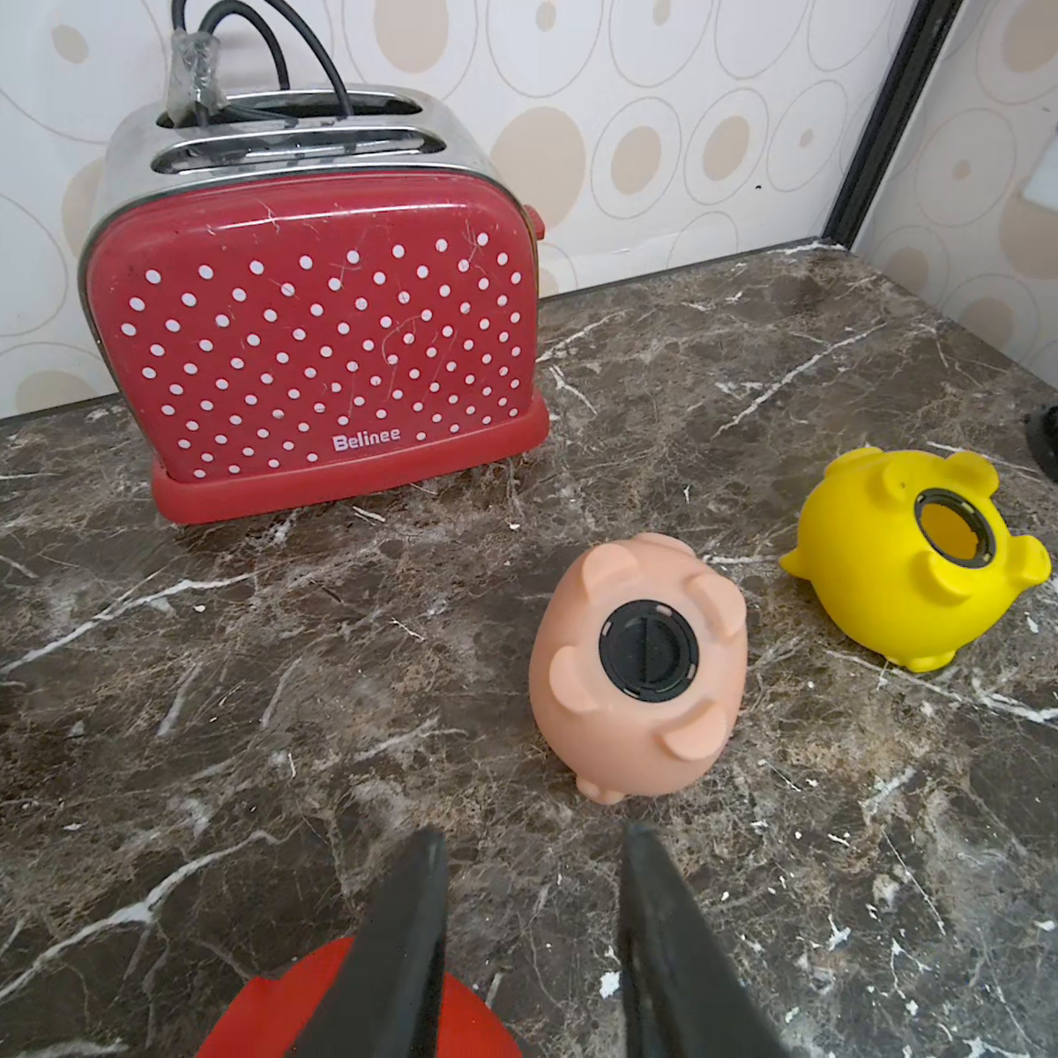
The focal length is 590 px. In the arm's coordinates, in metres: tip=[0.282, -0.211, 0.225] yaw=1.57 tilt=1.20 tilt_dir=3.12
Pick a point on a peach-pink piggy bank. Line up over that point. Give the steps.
Peach-pink piggy bank: at (640, 651)
Where the gripper would land: (500, 1012)
Offset right in the picture ≈ 0.056 m
Offset up in the picture ≈ 0.112 m
Picture right, in the arm's axes = (cos(yaw), sin(yaw)) = (cos(1.57), sin(1.57)) = (0.001, 1.000)
Picture up, in the arm's axes = (-sin(yaw), cos(yaw)) = (-1.000, 0.001)
Move = offset right × picture right + offset up × picture up = 0.056 × (0.001, 1.000) + 0.112 × (-1.000, 0.001) = (-0.112, 0.056) m
New position = tip + move = (0.282, -0.211) + (-0.112, 0.056) = (0.170, -0.155) m
Length of the move = √((-0.112)² + 0.056²) = 0.125 m
Already lined up (within 0.02 m)? 0.125 ≥ 0.02, so no
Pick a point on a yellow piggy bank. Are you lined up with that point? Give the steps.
Yellow piggy bank: at (911, 560)
Where the gripper would land: (500, 1012)
Offset right in the picture ≈ 0.205 m
Offset up in the picture ≈ 0.168 m
Picture right, in the arm's axes = (cos(yaw), sin(yaw)) = (cos(1.57), sin(1.57)) = (0.001, 1.000)
Picture up, in the arm's axes = (-sin(yaw), cos(yaw)) = (-1.000, 0.001)
Move = offset right × picture right + offset up × picture up = 0.205 × (0.001, 1.000) + 0.168 × (-1.000, 0.001) = (-0.168, 0.205) m
New position = tip + move = (0.282, -0.211) + (-0.168, 0.205) = (0.114, -0.006) m
Length of the move = √((-0.168)² + 0.205²) = 0.265 m
Lined up (within 0.02 m)? 0.265 ≥ 0.02, so no
